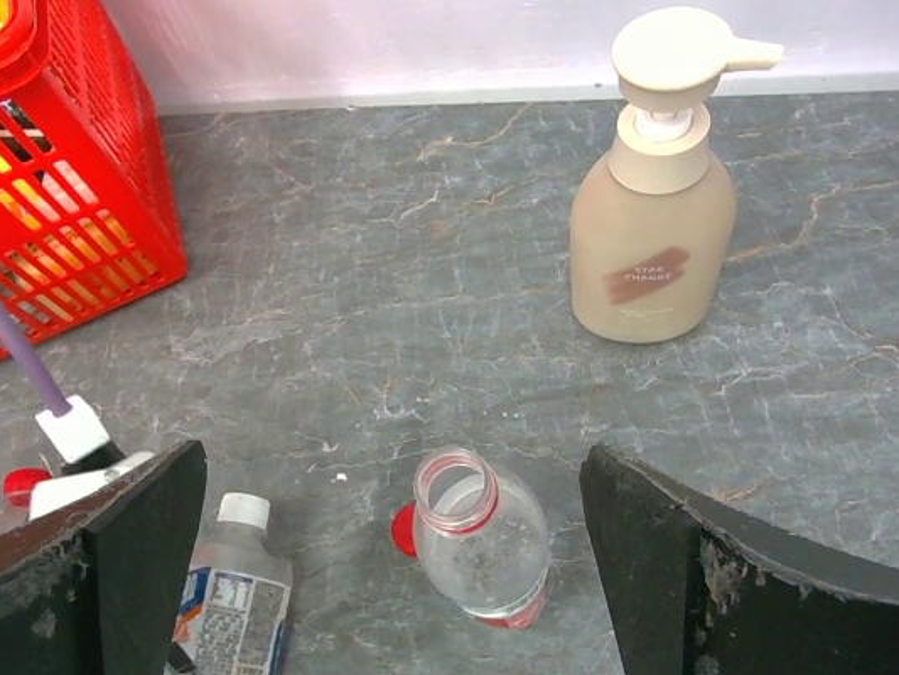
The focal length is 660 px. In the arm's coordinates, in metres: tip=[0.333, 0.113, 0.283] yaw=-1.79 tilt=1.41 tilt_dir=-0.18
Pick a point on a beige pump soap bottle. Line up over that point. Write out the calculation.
Beige pump soap bottle: at (656, 201)
Where the gripper would land: (496, 609)
Error right in the picture ~ 0.102 m
Error up in the picture ~ 0.176 m
Picture right, in the arm's axes = (cos(yaw), sin(yaw)) = (cos(-1.79), sin(-1.79)) = (-0.217, -0.976)
Picture up, in the arm's axes = (-sin(yaw), cos(yaw)) = (0.976, -0.217)
Move = error right * picture right + error up * picture up = 0.102 * (-0.217, -0.976) + 0.176 * (0.976, -0.217) = (0.150, -0.138) m
New position = tip + move = (0.333, 0.113) + (0.150, -0.138) = (0.483, -0.025) m
Distance to move = sqrt(0.150**2 + (-0.138)**2) = 0.204 m
Lined up before moving (within 0.02 m)? 0.204 >= 0.02, so no
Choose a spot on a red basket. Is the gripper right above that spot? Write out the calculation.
Red basket: at (56, 166)
Where the gripper would land: (496, 609)
Error right in the picture ~ -0.255 m
Error up in the picture ~ 0.281 m
Picture right, in the arm's axes = (cos(yaw), sin(yaw)) = (cos(-1.79), sin(-1.79)) = (-0.217, -0.976)
Picture up, in the arm's axes = (-sin(yaw), cos(yaw)) = (0.976, -0.217)
Move = error right * picture right + error up * picture up = -0.255 * (-0.217, -0.976) + 0.281 * (0.976, -0.217) = (0.330, 0.188) m
New position = tip + move = (0.333, 0.113) + (0.330, 0.188) = (0.663, 0.301) m
Distance to move = sqrt(0.330**2 + 0.188**2) = 0.380 m
Lined up (within 0.02 m)? 0.380 >= 0.02, so no
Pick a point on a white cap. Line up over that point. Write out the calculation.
White cap: at (243, 508)
Where the gripper would land: (496, 609)
Error right in the picture ~ -0.154 m
Error up in the picture ~ 0.075 m
Picture right, in the arm's axes = (cos(yaw), sin(yaw)) = (cos(-1.79), sin(-1.79)) = (-0.217, -0.976)
Picture up, in the arm's axes = (-sin(yaw), cos(yaw)) = (0.976, -0.217)
Move = error right * picture right + error up * picture up = -0.154 * (-0.217, -0.976) + 0.075 * (0.976, -0.217) = (0.107, 0.134) m
New position = tip + move = (0.333, 0.113) + (0.107, 0.134) = (0.440, 0.247) m
Distance to move = sqrt(0.107**2 + 0.134**2) = 0.171 m
Lined up before moving (within 0.02 m)? 0.171 >= 0.02, so no
